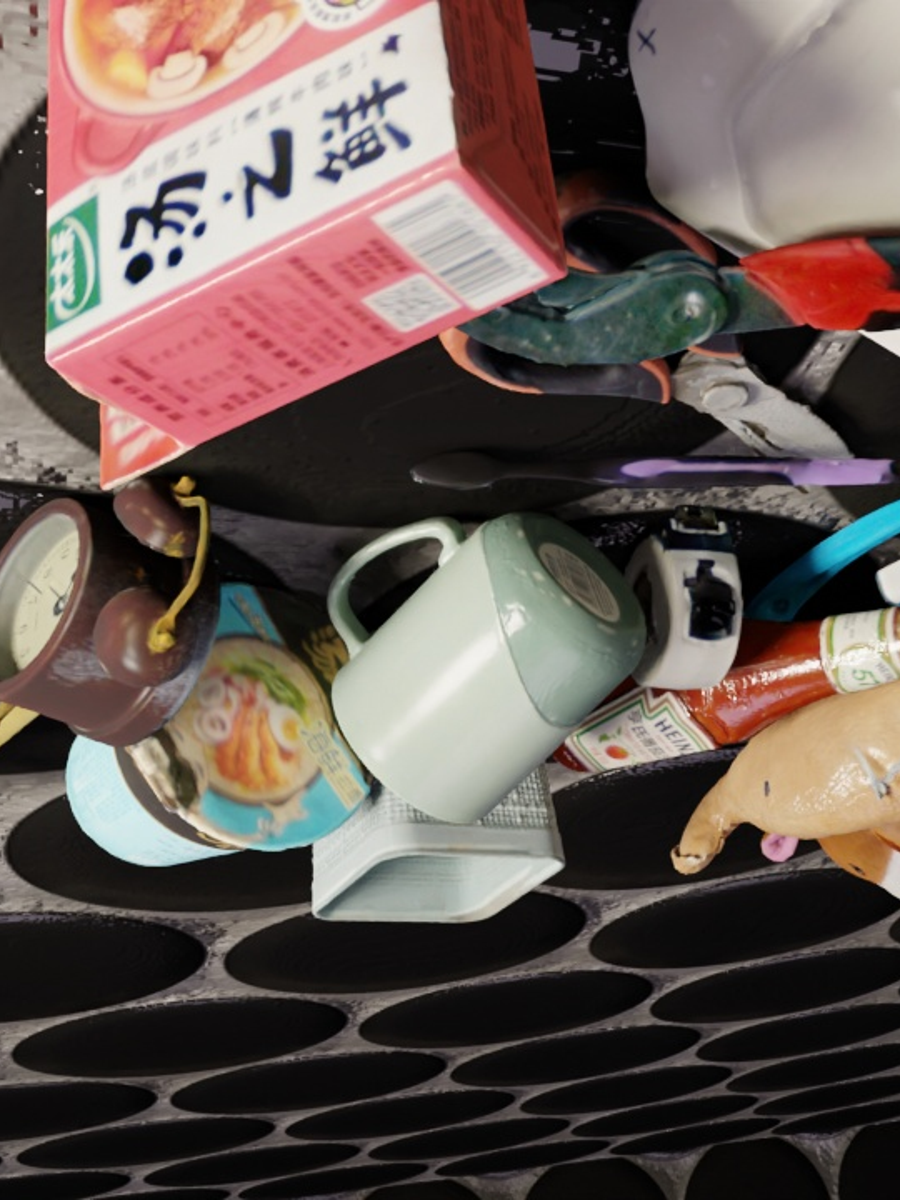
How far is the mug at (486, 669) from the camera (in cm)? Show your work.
Edge pixels: (358, 760), (582, 535)
True size ≈ 12.6 cm
Size in the image = √((582 − 358)² + (760 − 535)²) = 317 px
Focal length ≈ 1530 px
Distance = focal length × true size / size in the image = 1530 × 12.6 / 317 = 60.8 cm
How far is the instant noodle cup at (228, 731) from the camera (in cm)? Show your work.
Edge pixels: (64, 783), (370, 783)
True size ≈ 13.0 cm
Size in the image = 370 − 64 = 306 px
Distance = focal length × true size / size in the image = 1530 × 13.0 / 306 = 65.0 cm
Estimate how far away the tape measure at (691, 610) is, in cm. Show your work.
Edge pixels: (680, 507), (697, 690)
True size ≈ 7.6 cm
Size in the image = √((697 − 680)² + (690 − 507)²) = 184 px
Distance = focal length × true size / size in the image = 1530 × 7.6 / 184 = 63.2 cm
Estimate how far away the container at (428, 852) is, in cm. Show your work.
Edge pixels: (313, 868), (560, 837)
True size ≈ 11.3 cm
Size in the image = √((560 − 313)² + (868 − 837)²) = 249 px
Distance = focal length × true size / size in the image = 1530 × 11.3 / 249 = 69.4 cm
